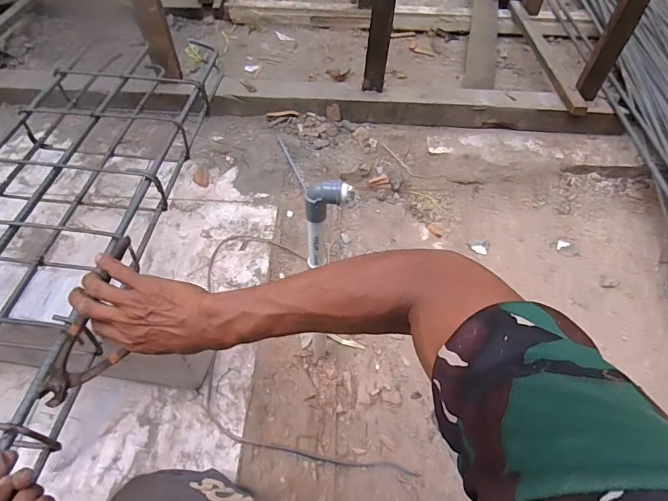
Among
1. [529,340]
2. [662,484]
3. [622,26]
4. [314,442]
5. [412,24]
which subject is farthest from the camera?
[412,24]

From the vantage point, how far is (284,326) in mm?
391

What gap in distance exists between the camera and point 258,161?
1155 mm

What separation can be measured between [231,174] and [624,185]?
1112 millimetres

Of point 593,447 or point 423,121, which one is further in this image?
point 423,121

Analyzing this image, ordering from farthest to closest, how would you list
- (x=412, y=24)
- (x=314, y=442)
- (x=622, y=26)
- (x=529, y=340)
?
(x=412, y=24) > (x=622, y=26) > (x=314, y=442) > (x=529, y=340)

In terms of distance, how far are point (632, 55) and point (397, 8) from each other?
0.841 m

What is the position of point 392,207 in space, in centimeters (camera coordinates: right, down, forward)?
(16.7, -12.2, 120.6)

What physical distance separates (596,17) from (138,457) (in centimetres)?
200.2

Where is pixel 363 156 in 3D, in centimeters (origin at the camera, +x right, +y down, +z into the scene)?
(8.7, -27.1, 122.7)

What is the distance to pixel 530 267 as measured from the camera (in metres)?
1.066

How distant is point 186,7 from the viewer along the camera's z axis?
1.665 metres

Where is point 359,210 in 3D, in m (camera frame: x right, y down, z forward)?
(0.073, -0.114, 1.193)

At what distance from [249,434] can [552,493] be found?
2.226ft

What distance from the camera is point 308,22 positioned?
65.26 inches

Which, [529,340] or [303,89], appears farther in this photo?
[303,89]

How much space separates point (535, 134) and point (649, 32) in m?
0.652

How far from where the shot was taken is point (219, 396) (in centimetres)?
77.6

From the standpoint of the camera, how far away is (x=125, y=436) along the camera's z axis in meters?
0.731

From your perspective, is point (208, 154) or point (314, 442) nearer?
point (314, 442)

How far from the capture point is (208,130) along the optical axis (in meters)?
1.251

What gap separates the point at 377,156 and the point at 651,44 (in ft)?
3.407

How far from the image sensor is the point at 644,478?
0.141 meters
